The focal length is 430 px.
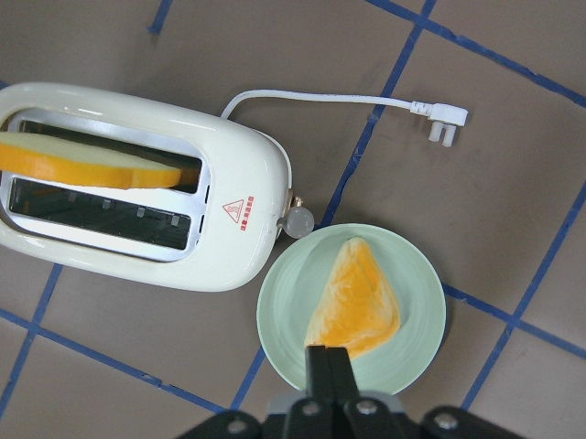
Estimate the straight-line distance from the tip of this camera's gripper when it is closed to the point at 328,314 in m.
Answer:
0.273

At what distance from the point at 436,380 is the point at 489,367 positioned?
2.42 inches

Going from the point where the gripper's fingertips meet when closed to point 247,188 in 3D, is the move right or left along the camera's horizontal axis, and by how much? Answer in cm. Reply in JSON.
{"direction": "left", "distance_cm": 4.5}

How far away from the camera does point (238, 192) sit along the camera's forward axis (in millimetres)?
297

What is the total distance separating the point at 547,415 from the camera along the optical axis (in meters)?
0.486

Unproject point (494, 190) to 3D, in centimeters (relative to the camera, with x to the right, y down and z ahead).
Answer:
(21.3, -3.1, 45.3)

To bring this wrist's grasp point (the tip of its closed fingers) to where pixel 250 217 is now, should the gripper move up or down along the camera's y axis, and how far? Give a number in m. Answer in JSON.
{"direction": "up", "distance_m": 0.059}

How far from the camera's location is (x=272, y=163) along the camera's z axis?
301 millimetres

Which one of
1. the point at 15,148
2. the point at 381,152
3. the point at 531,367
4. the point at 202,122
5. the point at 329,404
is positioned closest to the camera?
the point at 329,404

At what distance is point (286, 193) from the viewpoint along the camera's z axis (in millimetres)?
320

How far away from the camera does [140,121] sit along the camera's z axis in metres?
0.294

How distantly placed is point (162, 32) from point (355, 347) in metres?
0.382

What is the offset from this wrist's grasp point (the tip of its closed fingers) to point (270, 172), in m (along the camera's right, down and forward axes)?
(-0.029, -0.091, 0.139)

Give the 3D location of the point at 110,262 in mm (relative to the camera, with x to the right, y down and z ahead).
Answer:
(-133, 31, 307)

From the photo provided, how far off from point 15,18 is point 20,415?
1.456ft

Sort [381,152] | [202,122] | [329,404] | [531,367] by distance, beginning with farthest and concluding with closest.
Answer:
1. [531,367]
2. [381,152]
3. [202,122]
4. [329,404]

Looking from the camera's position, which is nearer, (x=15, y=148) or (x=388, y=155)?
(x=15, y=148)

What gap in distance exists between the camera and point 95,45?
0.439 meters

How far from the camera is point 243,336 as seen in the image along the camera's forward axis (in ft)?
1.572

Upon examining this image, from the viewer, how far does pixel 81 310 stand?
1.568ft

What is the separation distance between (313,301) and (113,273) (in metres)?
0.223

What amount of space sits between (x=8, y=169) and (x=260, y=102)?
0.263 m

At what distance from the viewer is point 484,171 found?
0.451m

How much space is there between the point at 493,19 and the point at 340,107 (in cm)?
17.7

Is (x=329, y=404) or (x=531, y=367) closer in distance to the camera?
(x=329, y=404)

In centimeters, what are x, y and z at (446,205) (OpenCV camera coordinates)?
(16.2, -1.5, 45.6)
